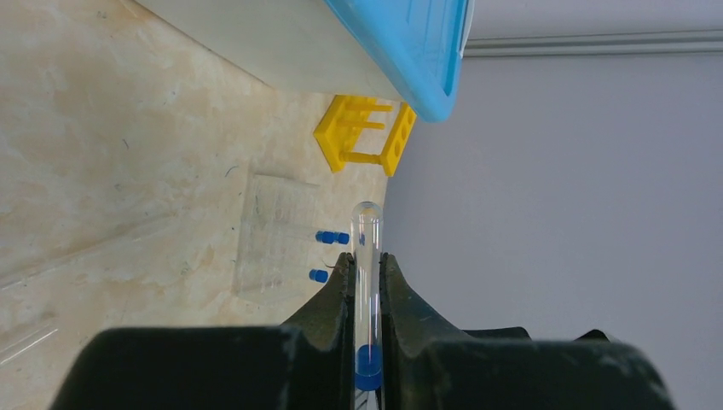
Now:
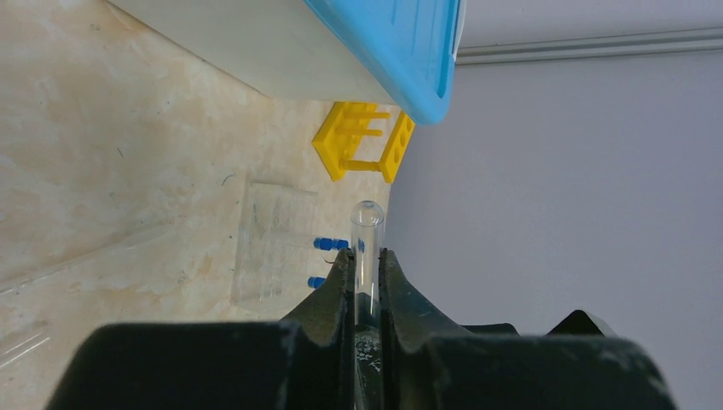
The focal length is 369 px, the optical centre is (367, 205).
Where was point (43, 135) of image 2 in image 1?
[50, 126]
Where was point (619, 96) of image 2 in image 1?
[617, 95]
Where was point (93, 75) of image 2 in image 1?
[99, 65]
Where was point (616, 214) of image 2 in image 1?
[610, 211]
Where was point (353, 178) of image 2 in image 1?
[352, 169]
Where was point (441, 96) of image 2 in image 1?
[448, 94]
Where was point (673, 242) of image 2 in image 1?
[664, 239]
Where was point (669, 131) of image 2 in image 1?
[664, 131]
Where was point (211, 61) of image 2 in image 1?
[216, 51]
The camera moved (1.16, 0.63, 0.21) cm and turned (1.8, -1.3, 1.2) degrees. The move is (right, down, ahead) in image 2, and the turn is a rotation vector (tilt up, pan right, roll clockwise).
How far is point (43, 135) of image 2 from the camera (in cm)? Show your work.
In image 1: (50, 126)
Lens distortion: small
Corrected for the turn = (50, 126) rotated by (-1.8, 1.3, -1.2) degrees = (65, 146)
Shift in x = 65 - 43 = 22 px
Pixels from centre = 65 - 367 = -302 px
Depth = (focal length · move right - pixels from centre · move ahead) / shift = (369 · 1.16 - (-302) · 0.21) / 22 = (428.04 - (-63.42)) / 22 = 491.46 / 22 = 22.3 cm
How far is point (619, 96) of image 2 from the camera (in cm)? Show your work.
In image 1: (617, 95)
Lens distortion: small
Corrected for the turn = (617, 95) rotated by (-1.8, 1.3, -1.2) degrees = (625, 101)
Shift in x = 625 - 619 = 6 px, too small to triangulate
Estimated depth ≈ 65.7 cm
